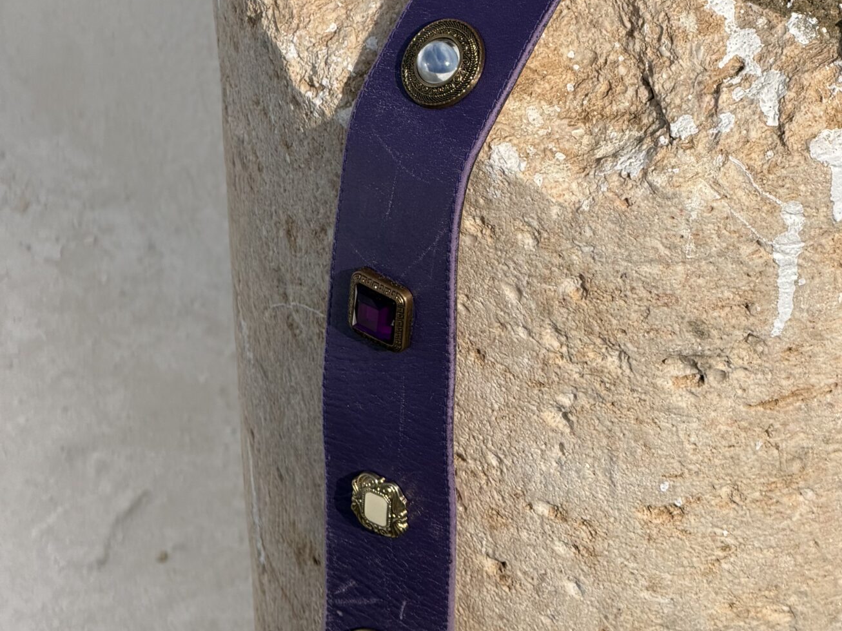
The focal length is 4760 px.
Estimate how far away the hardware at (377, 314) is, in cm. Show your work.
Opposite edges: (355, 271), (404, 349)
Real span ≈ 2.8 cm
Span in the image = √((404 − 355)² + (349 − 271)²) = 92 px
Depth = focal length × real span / span in the image = 4760 × 2.8 / 92 = 144.9 cm
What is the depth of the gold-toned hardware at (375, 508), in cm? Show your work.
Opposite edges: (379, 475), (380, 534)
Real span ≈ 1.9 cm
Span in the image = √((380 − 379)² + (534 − 475)²) = 59 px
Depth = focal length × real span / span in the image = 4760 × 1.9 / 59 = 153.3 cm
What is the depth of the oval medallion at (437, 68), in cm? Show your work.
Opposite edges: (441, 19), (440, 107)
Real span ≈ 2.6 cm
Span in the image = √((441 − 440)² + (107 − 19)²) = 88 px
Depth = focal length × real span / span in the image = 4760 × 2.6 / 88 = 140.6 cm
